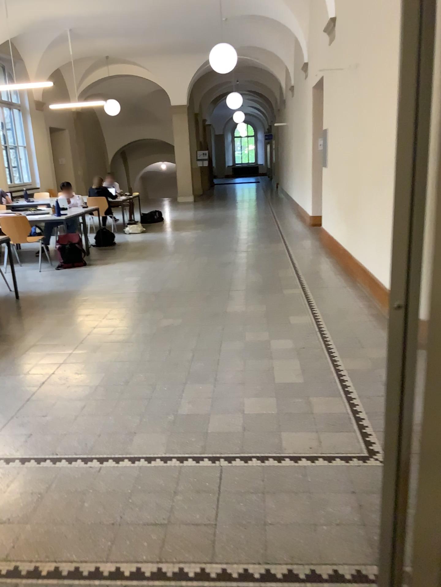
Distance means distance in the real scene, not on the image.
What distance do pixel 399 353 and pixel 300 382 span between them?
83.1 inches

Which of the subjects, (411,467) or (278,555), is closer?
(411,467)

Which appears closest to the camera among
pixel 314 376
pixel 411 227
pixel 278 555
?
pixel 411 227

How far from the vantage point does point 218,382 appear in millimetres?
3309

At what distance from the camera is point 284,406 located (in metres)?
2.97

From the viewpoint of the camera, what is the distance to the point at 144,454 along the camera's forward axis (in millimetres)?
2529

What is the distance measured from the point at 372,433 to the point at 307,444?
356 mm

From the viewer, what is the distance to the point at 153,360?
3.72 m

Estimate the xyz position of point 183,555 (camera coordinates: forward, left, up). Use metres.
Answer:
(1.86, 0.14, -1.02)

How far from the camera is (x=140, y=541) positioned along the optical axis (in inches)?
76.5

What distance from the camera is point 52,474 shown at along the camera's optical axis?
239cm

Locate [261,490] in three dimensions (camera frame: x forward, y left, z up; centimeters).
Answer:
(221, -19, -92)

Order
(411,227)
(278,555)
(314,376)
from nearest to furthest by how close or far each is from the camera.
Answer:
1. (411,227)
2. (278,555)
3. (314,376)

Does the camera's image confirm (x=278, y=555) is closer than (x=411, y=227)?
No

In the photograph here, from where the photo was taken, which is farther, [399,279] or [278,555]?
[278,555]

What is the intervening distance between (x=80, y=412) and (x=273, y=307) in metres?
2.36

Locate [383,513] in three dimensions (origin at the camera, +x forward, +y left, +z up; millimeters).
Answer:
(1298, -435, -602)

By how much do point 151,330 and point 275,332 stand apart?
110 centimetres

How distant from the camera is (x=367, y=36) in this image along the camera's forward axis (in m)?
4.73

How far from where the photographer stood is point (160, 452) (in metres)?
2.54

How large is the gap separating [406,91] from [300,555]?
1.64 metres

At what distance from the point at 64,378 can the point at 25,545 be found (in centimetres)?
160

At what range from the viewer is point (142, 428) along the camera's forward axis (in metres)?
2.77
